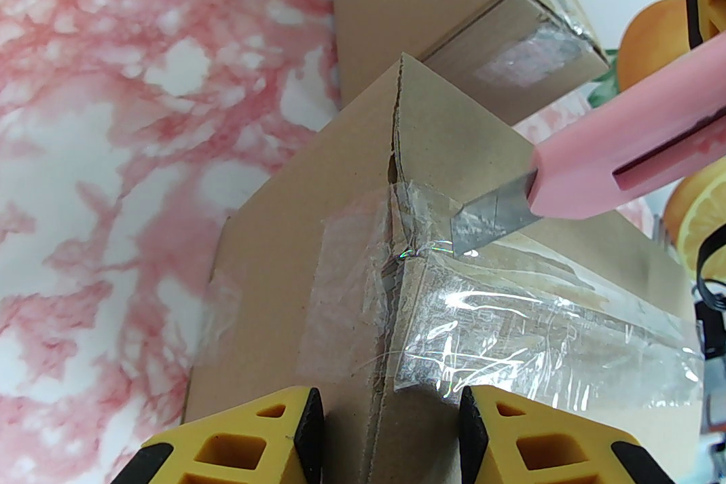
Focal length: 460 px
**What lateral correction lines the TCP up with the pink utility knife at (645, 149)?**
right by 0.045 m

